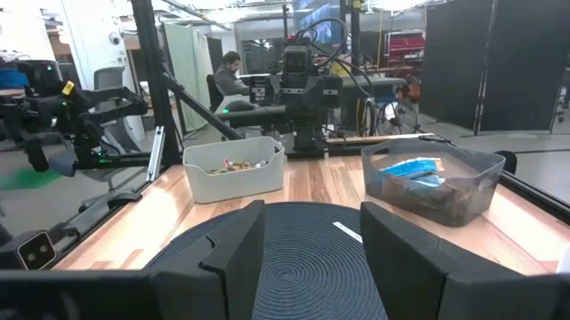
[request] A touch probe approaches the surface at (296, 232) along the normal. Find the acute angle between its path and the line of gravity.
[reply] roughly 1 deg
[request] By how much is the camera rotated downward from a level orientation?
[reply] roughly 20 deg
